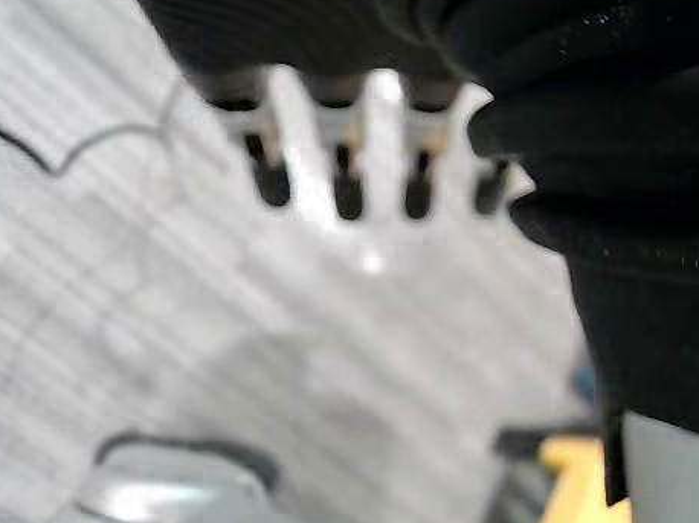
Query: Need depth of pixel column 116, row 78 from the camera.
Result: 598mm
Query: Measure the straight-line distance from pixel column 116, row 78 to the floor near column 14, row 278.
Result: 271mm
Query: In this image, is the floor near column 14, row 278 over 700mm away from the camera?
Result: no
Query: How far back from the lens is pixel column 26, row 150?
Result: 527mm
Query: Pixel column 5, row 177 to pixel column 643, row 423, how far?
Result: 612mm
Query: What's the z-distance of pixel column 643, row 423 from the camera?
Result: 74mm
